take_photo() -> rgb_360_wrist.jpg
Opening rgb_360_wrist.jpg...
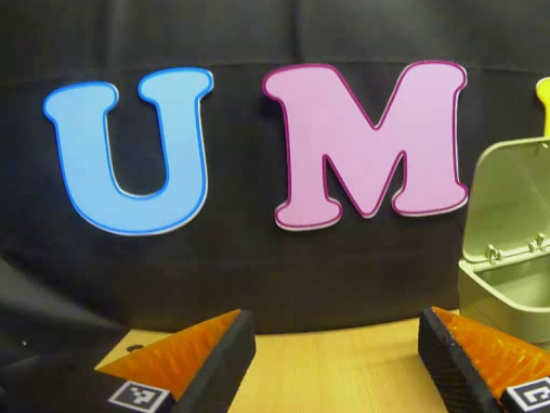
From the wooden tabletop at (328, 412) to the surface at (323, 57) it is 65 cm.
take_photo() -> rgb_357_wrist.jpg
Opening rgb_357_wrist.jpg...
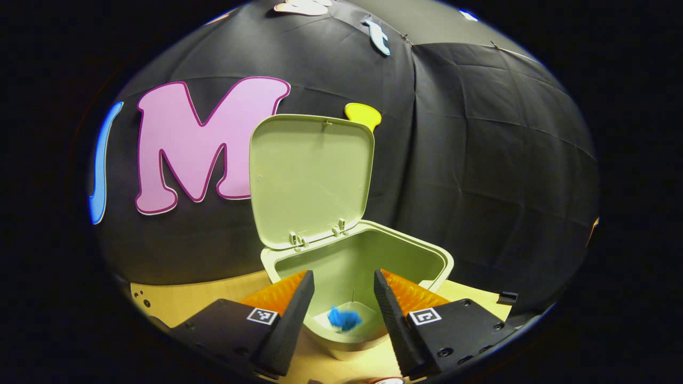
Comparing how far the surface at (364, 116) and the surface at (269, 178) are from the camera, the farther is the surface at (364, 116).
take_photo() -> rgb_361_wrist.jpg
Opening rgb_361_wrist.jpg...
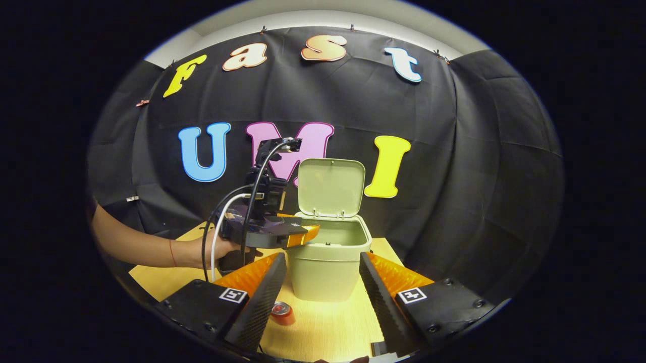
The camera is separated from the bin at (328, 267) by 32 cm.
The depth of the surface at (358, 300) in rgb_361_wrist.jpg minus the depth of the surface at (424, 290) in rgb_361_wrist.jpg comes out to 33 cm.
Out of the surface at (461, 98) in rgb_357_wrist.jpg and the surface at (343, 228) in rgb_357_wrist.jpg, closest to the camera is the surface at (343, 228) in rgb_357_wrist.jpg.
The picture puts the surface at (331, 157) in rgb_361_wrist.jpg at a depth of 60 cm.
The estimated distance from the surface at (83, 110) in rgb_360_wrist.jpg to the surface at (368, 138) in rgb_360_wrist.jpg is 51 cm.
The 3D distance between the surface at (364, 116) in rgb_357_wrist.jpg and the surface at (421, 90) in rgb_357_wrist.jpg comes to 51 cm.
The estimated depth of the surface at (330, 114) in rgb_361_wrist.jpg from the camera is 55 cm.
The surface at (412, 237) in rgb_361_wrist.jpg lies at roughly 73 cm from the camera.
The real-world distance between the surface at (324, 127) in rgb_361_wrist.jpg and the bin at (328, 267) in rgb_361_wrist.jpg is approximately 51 cm.
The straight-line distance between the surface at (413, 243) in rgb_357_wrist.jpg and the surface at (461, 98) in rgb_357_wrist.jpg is 87 cm.
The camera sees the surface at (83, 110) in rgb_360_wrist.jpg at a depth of 54 cm.
